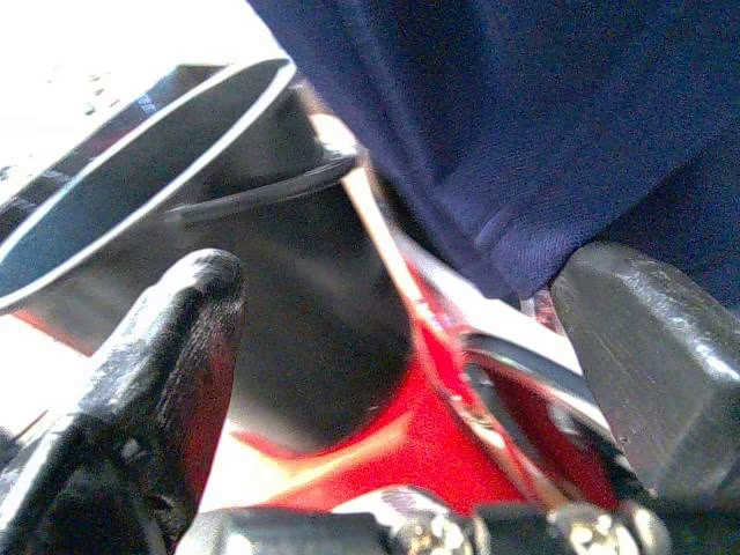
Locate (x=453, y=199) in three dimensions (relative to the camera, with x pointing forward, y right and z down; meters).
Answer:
(0.108, 0.019, -0.016)

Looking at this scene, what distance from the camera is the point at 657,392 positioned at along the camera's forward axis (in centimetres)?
6.8

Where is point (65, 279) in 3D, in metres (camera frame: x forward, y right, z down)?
(0.285, -0.187, 0.006)

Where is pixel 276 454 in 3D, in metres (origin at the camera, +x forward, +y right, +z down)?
(0.496, -0.099, 0.197)

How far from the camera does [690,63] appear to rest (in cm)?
7.5

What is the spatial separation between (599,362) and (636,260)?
0.77 inches

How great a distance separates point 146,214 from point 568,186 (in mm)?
245

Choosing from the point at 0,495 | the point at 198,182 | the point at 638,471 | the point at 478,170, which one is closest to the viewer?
the point at 0,495

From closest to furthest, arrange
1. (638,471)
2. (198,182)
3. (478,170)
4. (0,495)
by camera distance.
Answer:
(0,495)
(638,471)
(478,170)
(198,182)

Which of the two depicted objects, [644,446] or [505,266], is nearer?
[644,446]

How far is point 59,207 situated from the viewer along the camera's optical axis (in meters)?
0.471

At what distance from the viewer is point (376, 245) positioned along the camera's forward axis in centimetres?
44.7

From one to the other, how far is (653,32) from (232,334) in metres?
0.086

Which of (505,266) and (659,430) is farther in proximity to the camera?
(505,266)

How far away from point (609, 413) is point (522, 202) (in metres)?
0.044

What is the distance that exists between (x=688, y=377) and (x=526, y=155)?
0.164ft

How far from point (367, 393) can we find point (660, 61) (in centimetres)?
43.1

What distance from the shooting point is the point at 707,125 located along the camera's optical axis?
0.265 feet

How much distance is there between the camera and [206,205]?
274 mm

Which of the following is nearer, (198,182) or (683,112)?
(683,112)

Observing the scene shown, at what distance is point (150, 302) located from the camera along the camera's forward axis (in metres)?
0.071

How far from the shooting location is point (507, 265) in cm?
11.2

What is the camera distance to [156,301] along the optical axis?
0.071 m
